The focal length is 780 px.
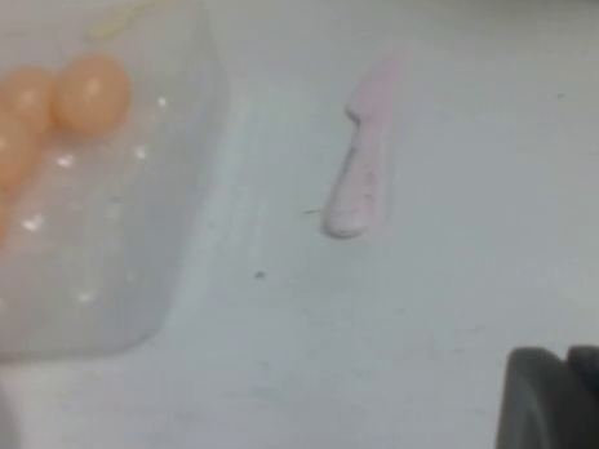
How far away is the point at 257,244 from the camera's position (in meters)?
0.37

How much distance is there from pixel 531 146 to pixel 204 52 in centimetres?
23.2

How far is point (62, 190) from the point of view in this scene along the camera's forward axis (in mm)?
444

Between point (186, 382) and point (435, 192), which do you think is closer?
point (186, 382)

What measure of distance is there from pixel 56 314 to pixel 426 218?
0.579 feet

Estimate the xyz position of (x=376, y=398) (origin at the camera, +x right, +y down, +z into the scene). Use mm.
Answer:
(28, 64, 288)

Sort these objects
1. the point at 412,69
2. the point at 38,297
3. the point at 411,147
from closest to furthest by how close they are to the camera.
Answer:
the point at 38,297, the point at 411,147, the point at 412,69

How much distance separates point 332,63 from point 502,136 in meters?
0.14

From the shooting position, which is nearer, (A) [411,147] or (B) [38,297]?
(B) [38,297]

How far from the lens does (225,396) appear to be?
0.31m

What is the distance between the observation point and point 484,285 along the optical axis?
0.32 meters

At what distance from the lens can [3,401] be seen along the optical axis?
0.32 m

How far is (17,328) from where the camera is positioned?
1.162 feet

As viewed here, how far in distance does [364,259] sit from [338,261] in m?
0.01

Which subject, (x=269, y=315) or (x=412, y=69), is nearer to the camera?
(x=269, y=315)

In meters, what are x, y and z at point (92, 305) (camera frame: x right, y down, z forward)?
(-0.097, 0.038, 0.360)

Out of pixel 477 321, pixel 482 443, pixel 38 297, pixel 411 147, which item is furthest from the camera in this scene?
pixel 411 147

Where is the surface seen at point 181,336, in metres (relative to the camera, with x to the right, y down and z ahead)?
(-0.052, 0.049, 0.337)

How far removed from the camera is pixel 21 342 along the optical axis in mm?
353

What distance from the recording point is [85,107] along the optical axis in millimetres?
457

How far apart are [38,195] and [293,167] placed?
0.491 feet

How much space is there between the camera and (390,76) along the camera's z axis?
0.46 m

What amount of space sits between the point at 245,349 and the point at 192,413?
36mm
